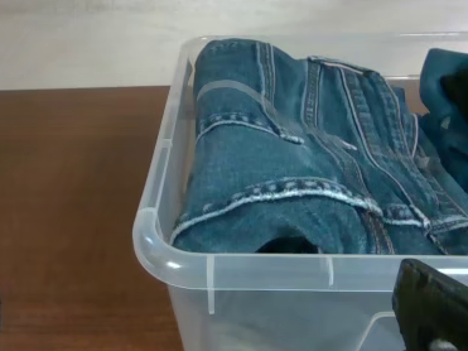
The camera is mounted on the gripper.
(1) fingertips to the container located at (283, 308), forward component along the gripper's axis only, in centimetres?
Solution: 6.2 centimetres.
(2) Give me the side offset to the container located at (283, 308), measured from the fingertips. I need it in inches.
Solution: Right: 1.5 inches.
